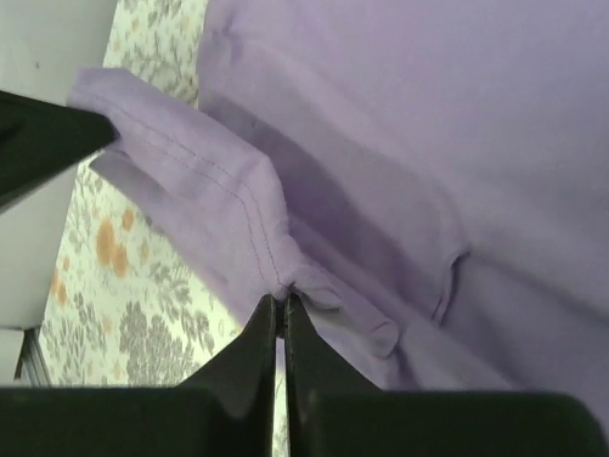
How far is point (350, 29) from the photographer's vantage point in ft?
0.764

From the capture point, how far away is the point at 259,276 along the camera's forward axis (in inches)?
6.66

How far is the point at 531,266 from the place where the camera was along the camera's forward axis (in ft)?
0.545

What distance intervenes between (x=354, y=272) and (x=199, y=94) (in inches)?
7.03

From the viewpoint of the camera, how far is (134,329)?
392 millimetres

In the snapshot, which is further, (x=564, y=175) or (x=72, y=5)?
(x=72, y=5)

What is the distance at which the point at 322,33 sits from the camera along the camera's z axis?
0.805ft

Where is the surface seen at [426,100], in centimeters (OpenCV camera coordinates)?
(5.0, -5.3, 20.1)

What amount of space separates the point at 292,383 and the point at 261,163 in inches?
4.63

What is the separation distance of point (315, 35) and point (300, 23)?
0.047 feet

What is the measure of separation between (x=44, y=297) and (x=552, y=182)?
0.624m

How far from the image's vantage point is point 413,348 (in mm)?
188

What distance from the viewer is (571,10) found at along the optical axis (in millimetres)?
162

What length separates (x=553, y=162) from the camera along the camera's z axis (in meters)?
0.163

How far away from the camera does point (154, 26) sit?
39.1 cm

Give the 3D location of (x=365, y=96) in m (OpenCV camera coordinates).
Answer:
(0.028, -0.061, 0.224)

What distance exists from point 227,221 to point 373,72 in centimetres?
9.8

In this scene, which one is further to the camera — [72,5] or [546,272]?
[72,5]

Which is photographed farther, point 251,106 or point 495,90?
point 251,106

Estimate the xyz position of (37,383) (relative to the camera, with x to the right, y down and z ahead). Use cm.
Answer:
(-34.8, 20.2, 59.8)

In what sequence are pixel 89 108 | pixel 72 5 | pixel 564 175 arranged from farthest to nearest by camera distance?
1. pixel 72 5
2. pixel 89 108
3. pixel 564 175

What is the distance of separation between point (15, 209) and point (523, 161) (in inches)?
21.24

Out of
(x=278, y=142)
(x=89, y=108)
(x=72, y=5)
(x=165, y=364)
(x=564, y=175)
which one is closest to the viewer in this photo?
(x=564, y=175)
